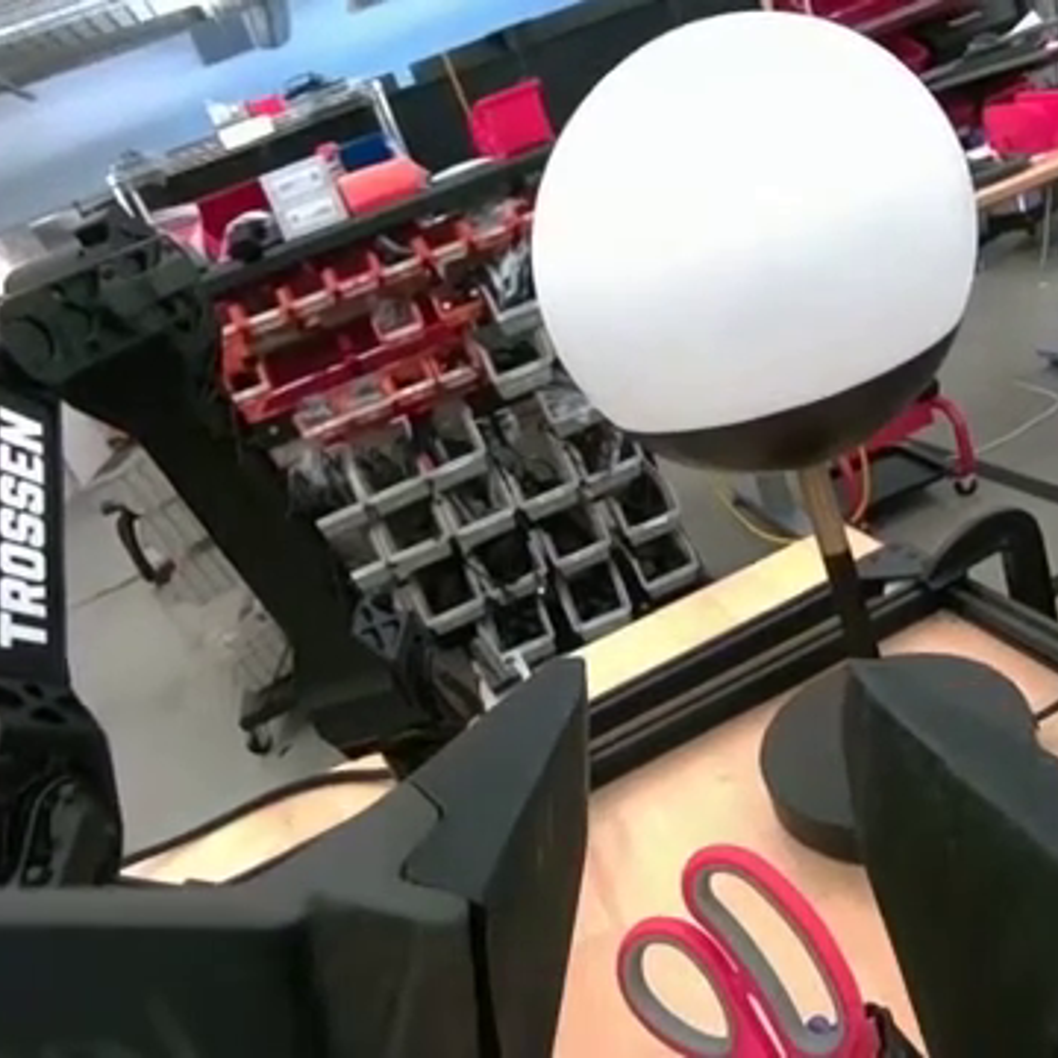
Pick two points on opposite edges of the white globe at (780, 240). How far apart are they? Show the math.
Physical size ≈ 18.5 cm
Edges: (533, 240), (974, 240)
Size in the image = 974 - 533 = 441 px
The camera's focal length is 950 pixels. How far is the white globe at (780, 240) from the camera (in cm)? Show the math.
Distance from the camera = focal length * physical size / size in the image = 950 * 18.5 / 441 = 39.9 cm
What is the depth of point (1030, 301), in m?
3.932
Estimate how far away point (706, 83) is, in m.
0.371
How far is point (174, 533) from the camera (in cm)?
263.7
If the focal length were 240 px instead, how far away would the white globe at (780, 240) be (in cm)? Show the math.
Distance from the camera = focal length * physical size / size in the image = 240 * 18.5 / 441 = 10.1 cm
